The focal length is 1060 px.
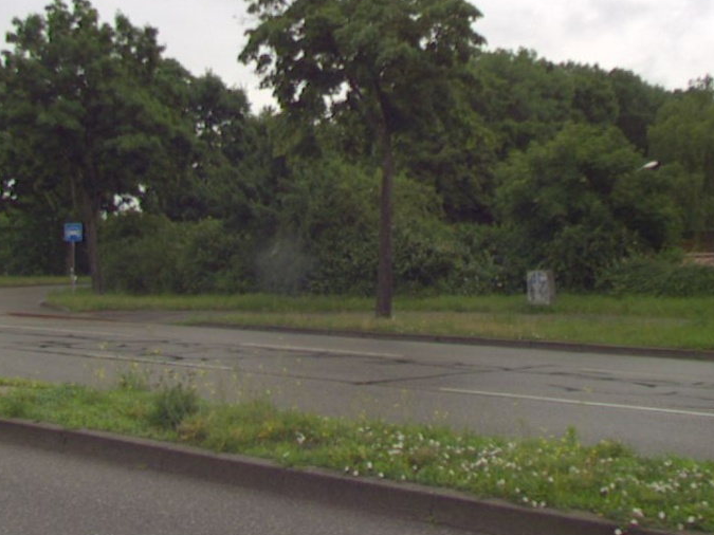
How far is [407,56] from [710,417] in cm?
1184

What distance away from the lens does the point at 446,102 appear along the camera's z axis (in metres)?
25.3

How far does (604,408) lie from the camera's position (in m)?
10.0

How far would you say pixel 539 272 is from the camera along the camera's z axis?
87.4 feet

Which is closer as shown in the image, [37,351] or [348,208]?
[37,351]

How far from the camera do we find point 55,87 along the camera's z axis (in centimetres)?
4079

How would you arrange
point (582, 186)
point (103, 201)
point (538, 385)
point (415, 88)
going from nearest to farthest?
1. point (538, 385)
2. point (415, 88)
3. point (582, 186)
4. point (103, 201)

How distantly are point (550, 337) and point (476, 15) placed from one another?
6281 millimetres

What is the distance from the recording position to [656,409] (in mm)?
9971

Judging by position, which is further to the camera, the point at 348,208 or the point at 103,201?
the point at 103,201

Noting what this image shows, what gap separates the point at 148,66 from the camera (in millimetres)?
43594

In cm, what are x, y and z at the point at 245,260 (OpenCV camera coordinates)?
(-382, -22, 3572)

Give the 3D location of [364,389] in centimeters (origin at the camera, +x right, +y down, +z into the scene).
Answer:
(6, 127, 1141)

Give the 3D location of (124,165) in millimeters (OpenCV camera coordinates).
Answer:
(-8629, -3653, 38210)

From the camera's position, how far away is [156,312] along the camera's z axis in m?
34.1

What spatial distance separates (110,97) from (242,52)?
1730cm

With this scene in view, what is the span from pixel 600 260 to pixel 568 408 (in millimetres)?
18691

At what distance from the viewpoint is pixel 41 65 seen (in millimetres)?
38631

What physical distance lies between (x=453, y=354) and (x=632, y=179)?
14383mm

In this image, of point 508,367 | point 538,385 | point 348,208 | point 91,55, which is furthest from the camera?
point 91,55

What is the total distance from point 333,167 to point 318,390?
23666 mm

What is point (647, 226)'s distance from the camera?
29122 mm

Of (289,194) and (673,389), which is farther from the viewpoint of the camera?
(289,194)
